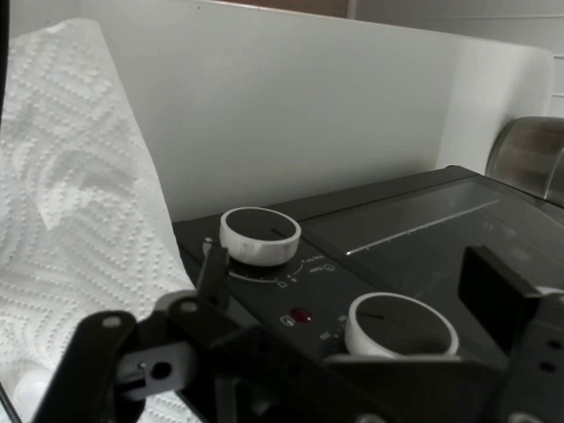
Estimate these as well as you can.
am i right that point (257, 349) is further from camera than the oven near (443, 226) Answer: No.
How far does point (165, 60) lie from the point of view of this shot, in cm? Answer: 24.9 cm.
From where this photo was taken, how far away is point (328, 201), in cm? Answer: 36.4 cm.
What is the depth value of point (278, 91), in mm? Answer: 318 mm.
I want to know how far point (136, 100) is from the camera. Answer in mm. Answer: 244 mm.
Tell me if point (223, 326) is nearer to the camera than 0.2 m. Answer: Yes.
